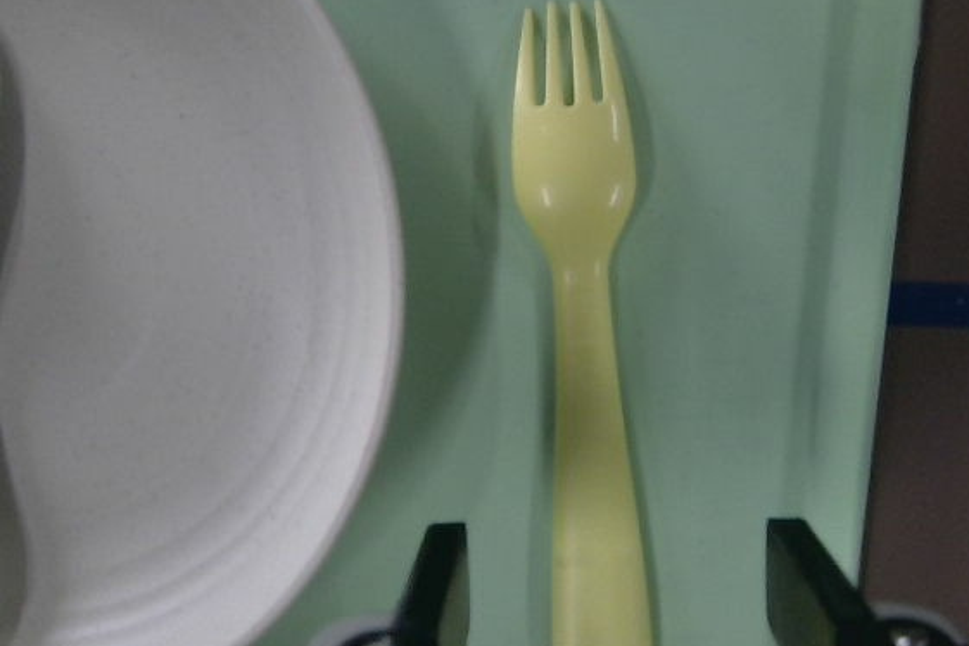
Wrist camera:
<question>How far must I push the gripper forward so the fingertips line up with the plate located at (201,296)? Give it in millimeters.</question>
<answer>about 24 millimeters</answer>
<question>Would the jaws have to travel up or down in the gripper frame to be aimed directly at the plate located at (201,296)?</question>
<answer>up</answer>
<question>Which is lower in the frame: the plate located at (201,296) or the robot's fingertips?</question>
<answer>the robot's fingertips</answer>
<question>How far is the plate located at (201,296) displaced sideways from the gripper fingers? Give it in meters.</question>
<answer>0.092 meters left</answer>
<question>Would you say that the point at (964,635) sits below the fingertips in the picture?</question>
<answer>yes</answer>
